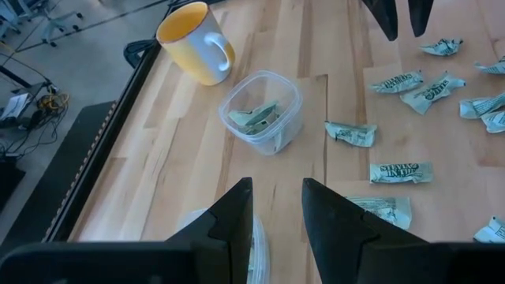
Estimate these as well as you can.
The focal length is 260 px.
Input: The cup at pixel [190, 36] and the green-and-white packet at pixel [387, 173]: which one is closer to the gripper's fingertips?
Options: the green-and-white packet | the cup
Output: the green-and-white packet
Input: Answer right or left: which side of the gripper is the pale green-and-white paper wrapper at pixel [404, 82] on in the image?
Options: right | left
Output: right
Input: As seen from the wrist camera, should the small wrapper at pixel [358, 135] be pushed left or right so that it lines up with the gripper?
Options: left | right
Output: left
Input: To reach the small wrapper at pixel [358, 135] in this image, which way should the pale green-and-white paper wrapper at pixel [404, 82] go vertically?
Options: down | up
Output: down
